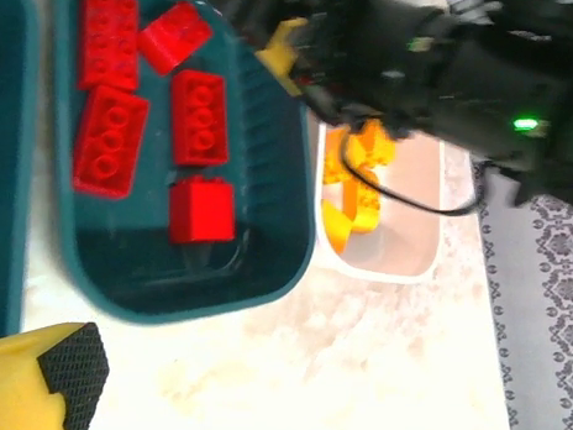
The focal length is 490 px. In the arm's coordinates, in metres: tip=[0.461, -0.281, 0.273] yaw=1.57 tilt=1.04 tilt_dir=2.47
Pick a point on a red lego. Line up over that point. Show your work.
Red lego: pixel (116, 114)
Going straight down, the gripper lands at: (2, 326)
Error right in the picture: about 0.033 m
Error up in the picture: about 0.126 m
Picture right, in the arm's axes = (cos(yaw), sin(yaw)) = (cos(1.57), sin(1.57)) = (0.001, 1.000)
Picture up, in the arm's axes = (-sin(yaw), cos(yaw)) = (-1.000, 0.001)
Move = error right * picture right + error up * picture up = 0.033 * (0.001, 1.000) + 0.126 * (-1.000, 0.001) = (-0.126, 0.033) m
Target = tip + move = (0.461, -0.281) + (-0.126, 0.033) = (0.335, -0.248) m
Length of the move = sqrt((-0.126)^2 + 0.033^2) = 0.130 m
Lined up already (within 0.02 m)? 0.130 >= 0.02, so no
